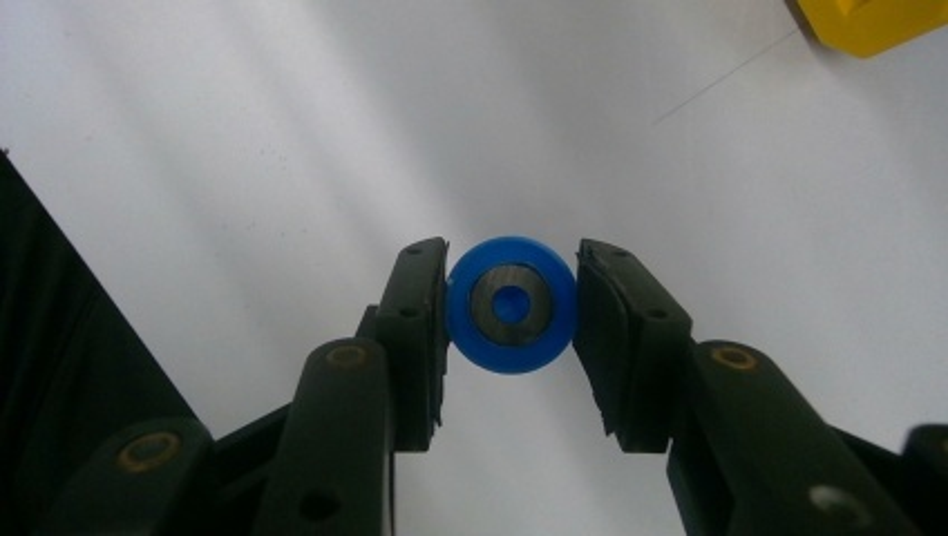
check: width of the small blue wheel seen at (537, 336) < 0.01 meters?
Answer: no
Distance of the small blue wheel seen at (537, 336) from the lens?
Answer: 89 millimeters
